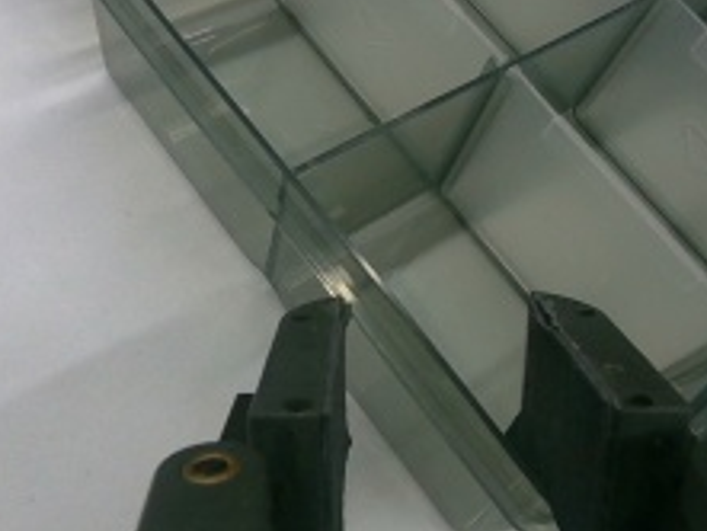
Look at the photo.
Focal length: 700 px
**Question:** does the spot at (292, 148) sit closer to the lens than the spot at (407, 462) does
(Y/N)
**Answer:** N

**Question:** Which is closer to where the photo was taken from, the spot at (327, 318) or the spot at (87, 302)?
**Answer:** the spot at (327, 318)

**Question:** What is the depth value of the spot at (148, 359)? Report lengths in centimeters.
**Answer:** 13.1 centimeters

